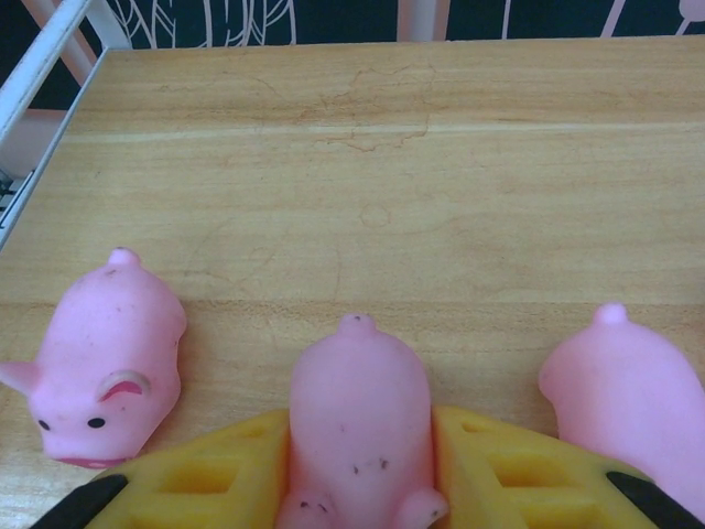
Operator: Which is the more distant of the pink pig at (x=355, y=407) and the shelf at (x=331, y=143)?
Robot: the shelf
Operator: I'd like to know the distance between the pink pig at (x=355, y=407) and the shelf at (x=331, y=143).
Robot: roughly 10.4 centimeters
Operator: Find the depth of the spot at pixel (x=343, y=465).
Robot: roughly 7.7 centimeters
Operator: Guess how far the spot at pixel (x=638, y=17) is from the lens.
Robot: roughly 34.9 centimeters
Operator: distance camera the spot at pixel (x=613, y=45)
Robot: roughly 17.6 centimeters
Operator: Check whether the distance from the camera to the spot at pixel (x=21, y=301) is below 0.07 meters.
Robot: no
